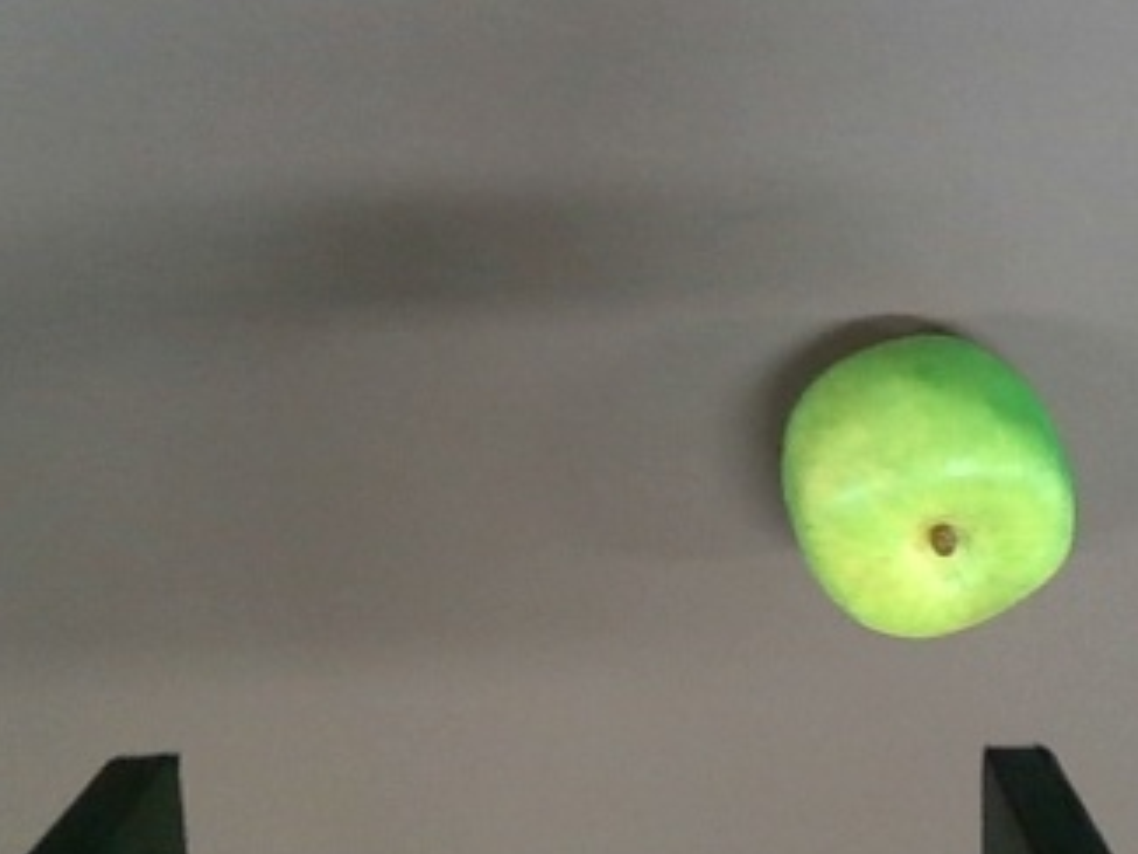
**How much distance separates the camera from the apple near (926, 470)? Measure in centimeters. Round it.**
around 35 centimeters

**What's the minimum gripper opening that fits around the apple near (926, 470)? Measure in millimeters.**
around 73 millimeters

